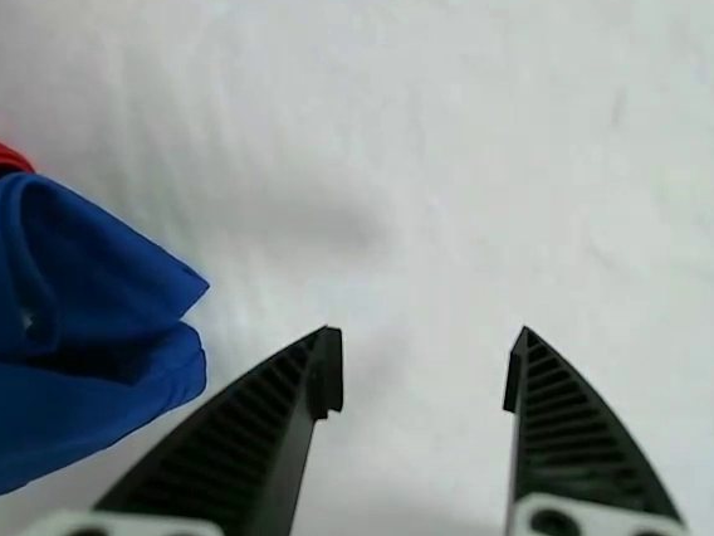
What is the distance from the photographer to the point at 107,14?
14.1cm

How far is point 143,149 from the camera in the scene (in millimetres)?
153

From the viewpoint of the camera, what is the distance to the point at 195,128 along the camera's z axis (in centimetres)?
15.1

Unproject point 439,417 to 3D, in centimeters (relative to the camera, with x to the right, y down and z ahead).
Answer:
(2.7, 4.8, 18.3)

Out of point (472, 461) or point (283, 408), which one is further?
point (472, 461)

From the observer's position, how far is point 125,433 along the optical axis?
0.490ft

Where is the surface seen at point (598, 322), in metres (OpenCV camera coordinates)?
(0.072, 0.016, 0.168)

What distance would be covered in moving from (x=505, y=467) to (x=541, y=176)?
98 mm

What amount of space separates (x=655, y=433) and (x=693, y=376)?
0.023 meters

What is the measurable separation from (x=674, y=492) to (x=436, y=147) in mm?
143

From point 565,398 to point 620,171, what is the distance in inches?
2.98

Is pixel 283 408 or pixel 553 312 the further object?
pixel 553 312

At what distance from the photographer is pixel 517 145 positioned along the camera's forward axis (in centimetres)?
15.0

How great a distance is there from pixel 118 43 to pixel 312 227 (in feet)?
0.219

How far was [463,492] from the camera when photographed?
0.636 feet

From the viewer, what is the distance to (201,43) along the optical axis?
0.143 meters

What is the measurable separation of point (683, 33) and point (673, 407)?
0.363 feet

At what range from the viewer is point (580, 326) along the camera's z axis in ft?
0.554

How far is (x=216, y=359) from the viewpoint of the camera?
6.95 inches

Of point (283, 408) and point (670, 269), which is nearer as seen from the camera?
point (283, 408)

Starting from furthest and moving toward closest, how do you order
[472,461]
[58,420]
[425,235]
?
[472,461]
[425,235]
[58,420]

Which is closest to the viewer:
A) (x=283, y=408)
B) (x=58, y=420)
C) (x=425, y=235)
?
(x=283, y=408)

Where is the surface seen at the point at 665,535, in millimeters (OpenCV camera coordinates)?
(41, 35, 74)
